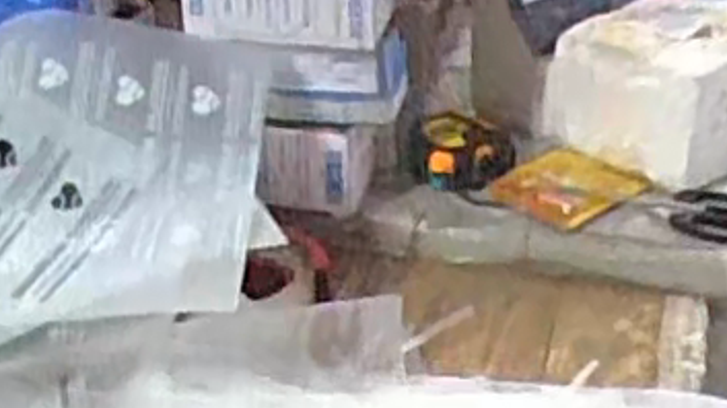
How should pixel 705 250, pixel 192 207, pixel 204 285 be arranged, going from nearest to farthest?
pixel 204 285 < pixel 192 207 < pixel 705 250

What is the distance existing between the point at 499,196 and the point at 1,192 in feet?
1.367

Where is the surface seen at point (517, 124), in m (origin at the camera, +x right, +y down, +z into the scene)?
(0.140, -0.072, 1.160)

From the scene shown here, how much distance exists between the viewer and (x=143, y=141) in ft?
3.002

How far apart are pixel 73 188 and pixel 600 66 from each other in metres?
0.468

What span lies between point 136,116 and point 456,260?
0.960 feet

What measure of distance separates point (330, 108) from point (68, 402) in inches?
12.94

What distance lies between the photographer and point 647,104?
107.2 cm

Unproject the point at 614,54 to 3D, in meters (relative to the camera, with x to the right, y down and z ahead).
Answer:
(0.214, -0.128, 1.091)

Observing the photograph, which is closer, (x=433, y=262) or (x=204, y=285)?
(x=204, y=285)

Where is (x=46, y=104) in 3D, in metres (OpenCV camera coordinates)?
(-0.231, -0.072, 0.903)

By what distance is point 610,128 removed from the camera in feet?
3.598

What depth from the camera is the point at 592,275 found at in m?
0.995

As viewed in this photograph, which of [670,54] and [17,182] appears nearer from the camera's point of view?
[17,182]

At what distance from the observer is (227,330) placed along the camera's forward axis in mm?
858

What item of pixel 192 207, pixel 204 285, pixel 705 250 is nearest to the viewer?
pixel 204 285

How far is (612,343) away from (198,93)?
355 mm

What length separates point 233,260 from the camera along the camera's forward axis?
0.834 m

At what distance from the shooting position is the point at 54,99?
906 millimetres

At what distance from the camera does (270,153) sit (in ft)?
3.361

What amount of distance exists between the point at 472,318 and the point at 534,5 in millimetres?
314

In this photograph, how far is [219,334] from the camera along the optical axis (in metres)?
0.859
